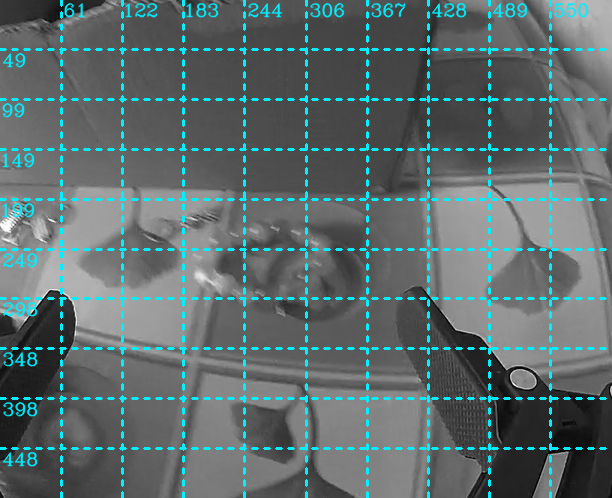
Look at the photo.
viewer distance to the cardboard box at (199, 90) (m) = 0.146
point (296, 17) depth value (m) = 0.118
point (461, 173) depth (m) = 0.195
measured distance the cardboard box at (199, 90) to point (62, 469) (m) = 0.173
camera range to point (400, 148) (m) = 0.172
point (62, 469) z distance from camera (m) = 0.130
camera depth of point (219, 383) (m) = 0.153
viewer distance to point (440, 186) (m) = 0.193
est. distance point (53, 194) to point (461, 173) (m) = 0.226
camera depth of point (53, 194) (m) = 0.197
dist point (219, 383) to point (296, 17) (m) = 0.139
